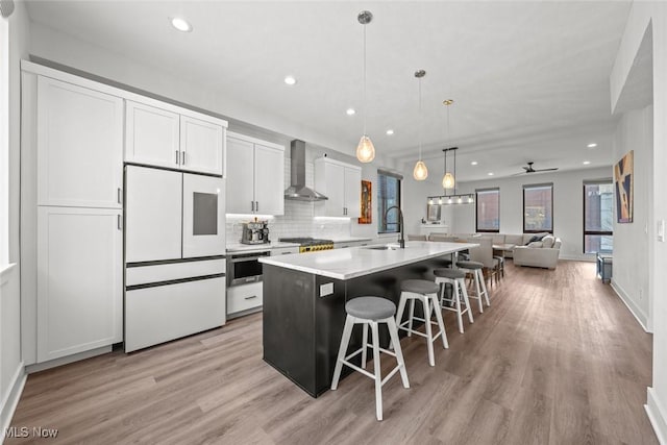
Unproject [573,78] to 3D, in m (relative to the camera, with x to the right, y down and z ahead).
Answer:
(2.79, -1.67, 3.10)

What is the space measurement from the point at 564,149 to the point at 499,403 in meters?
6.64

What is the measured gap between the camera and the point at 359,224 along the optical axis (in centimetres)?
617

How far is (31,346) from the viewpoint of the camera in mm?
2061

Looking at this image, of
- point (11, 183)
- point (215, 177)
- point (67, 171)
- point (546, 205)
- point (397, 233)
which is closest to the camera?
point (11, 183)

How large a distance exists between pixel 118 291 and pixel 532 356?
148 inches

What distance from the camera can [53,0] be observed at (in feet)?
6.77

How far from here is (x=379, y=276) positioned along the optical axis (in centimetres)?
245

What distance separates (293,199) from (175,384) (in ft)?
10.5

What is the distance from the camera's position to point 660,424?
4.91ft

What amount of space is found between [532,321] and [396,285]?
1972 mm

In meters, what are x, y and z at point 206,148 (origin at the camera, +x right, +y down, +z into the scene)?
(-1.43, -0.84, 3.01)

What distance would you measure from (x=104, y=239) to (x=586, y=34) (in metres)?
4.64

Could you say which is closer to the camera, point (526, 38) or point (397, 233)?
point (526, 38)

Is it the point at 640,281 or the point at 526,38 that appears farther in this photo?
the point at 640,281

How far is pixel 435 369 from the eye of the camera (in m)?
2.19

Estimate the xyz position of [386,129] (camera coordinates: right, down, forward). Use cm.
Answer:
(97, -170, 489)

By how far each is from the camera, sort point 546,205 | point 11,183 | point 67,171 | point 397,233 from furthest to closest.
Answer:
point 546,205, point 397,233, point 67,171, point 11,183

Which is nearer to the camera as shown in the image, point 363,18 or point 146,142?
point 363,18

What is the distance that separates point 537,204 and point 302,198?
8.84m

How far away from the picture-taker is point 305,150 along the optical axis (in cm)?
497

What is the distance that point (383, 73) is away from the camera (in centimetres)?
302

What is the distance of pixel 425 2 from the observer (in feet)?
6.67
